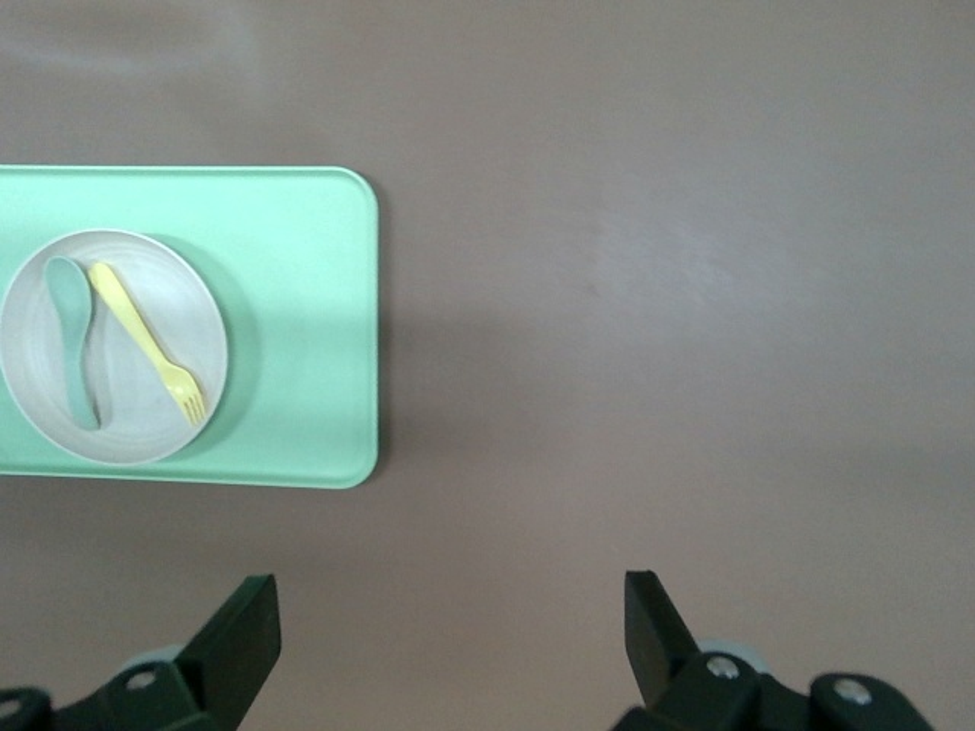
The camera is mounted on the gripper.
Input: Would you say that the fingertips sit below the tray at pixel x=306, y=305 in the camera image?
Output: Yes.
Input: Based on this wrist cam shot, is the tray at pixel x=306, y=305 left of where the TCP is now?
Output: Yes
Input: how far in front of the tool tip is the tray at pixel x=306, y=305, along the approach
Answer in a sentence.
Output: The tray at pixel x=306, y=305 lies ahead of the gripper tips, along the gripper axis, by 33.8 centimetres.
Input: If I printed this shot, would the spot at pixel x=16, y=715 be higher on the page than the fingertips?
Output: No.
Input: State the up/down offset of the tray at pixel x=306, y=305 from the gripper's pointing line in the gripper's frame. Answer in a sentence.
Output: Seen from the wrist camera, the tray at pixel x=306, y=305 sits off the gripper axis vertically, at 7.3 centimetres up.
